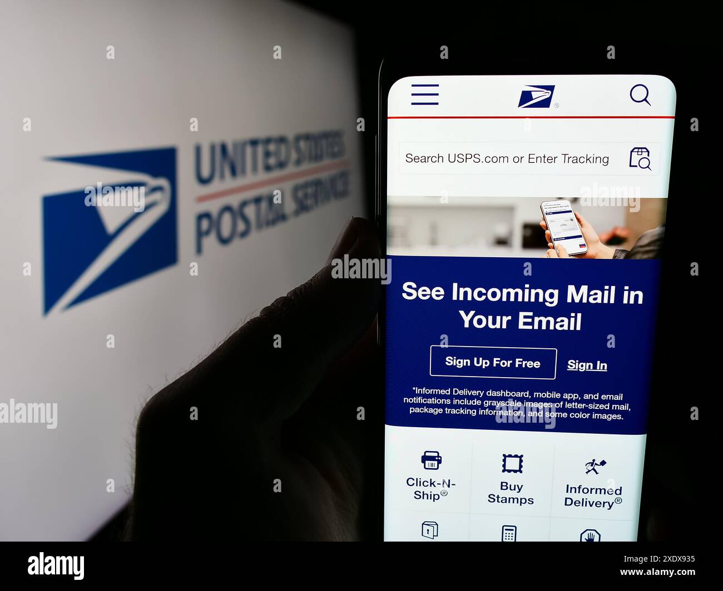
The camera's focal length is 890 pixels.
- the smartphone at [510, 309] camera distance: 221 mm
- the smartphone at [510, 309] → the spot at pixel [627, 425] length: 43 mm
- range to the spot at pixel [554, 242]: 215 mm
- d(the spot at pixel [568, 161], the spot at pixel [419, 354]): 60 mm
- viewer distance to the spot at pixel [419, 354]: 224 mm
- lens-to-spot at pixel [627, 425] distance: 226 mm
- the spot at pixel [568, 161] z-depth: 214 mm
